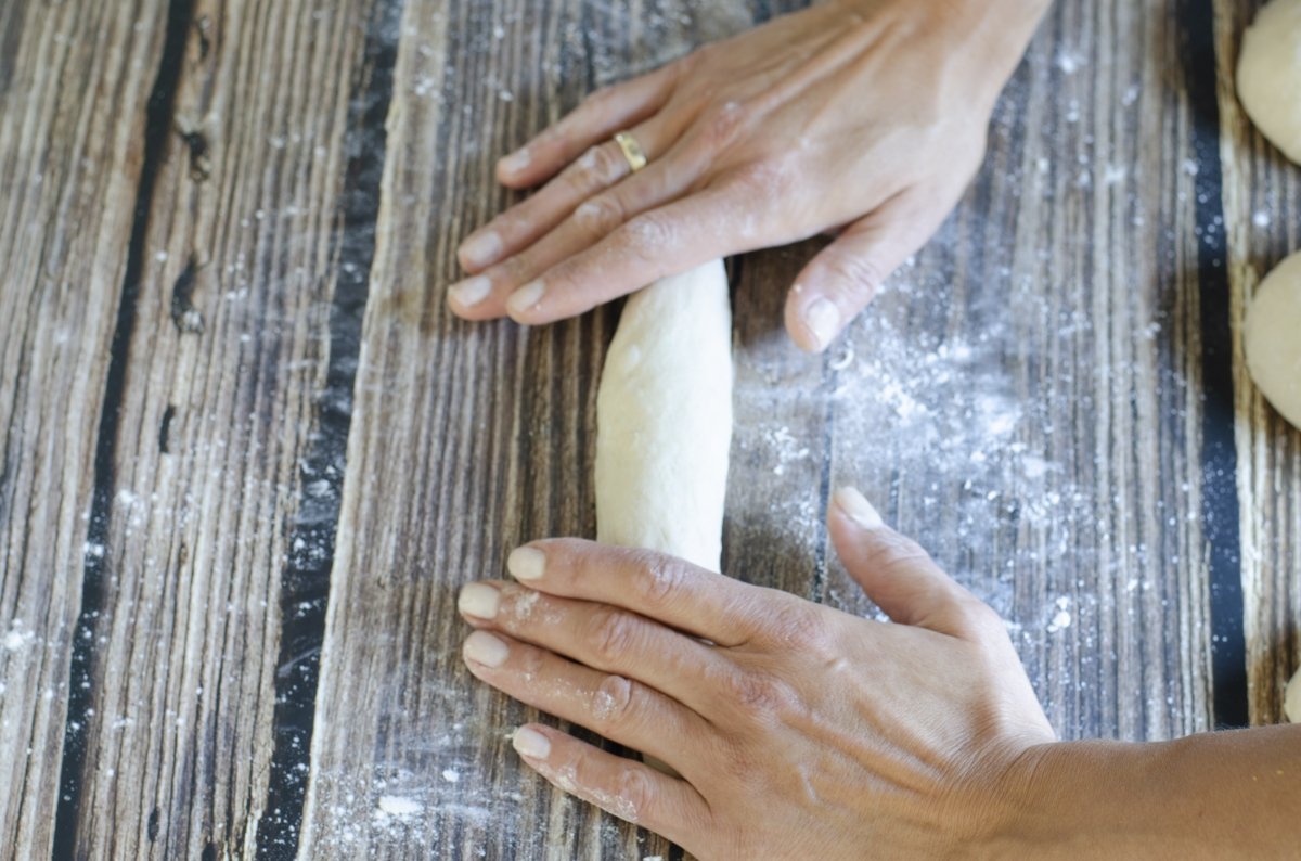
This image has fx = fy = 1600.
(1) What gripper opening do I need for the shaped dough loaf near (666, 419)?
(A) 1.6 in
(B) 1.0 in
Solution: A
